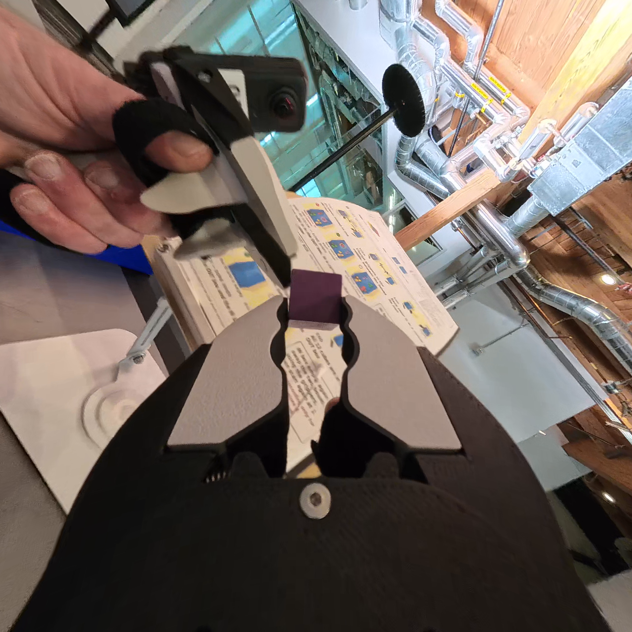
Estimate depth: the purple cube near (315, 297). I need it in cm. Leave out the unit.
12.7
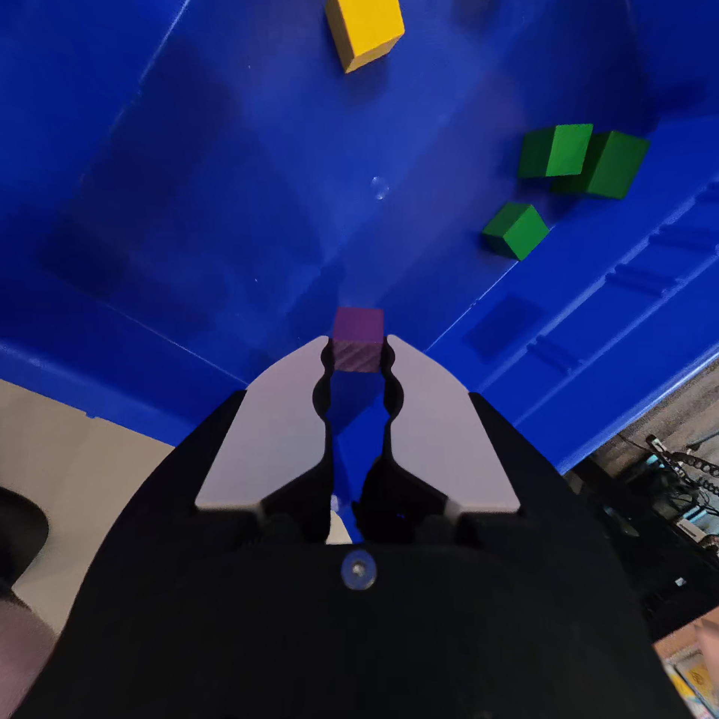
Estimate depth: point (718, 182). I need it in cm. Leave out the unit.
12.9
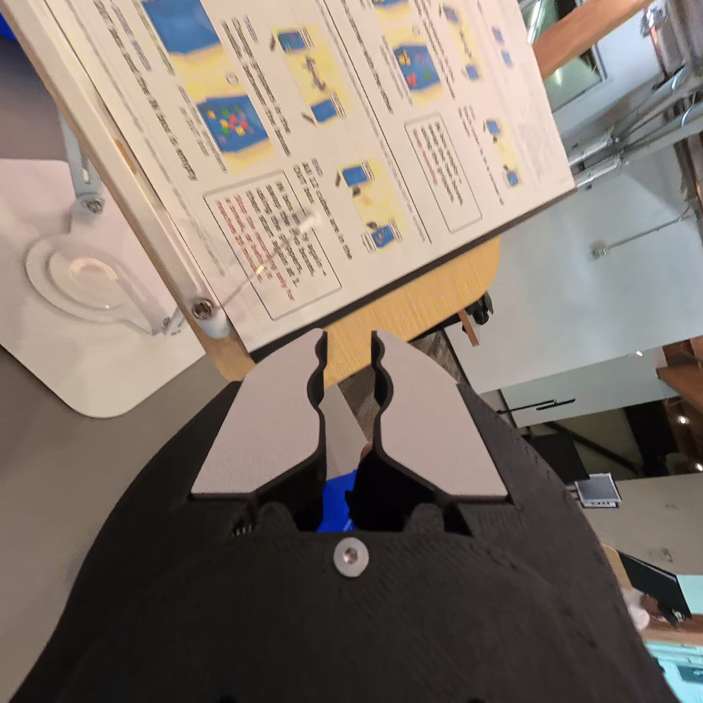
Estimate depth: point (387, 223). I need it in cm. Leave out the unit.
20.9
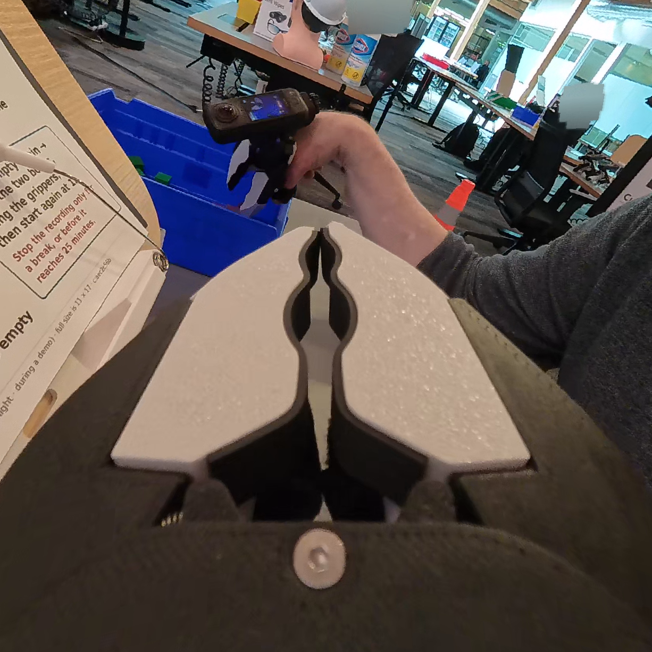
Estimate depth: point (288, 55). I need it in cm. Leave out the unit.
150.1
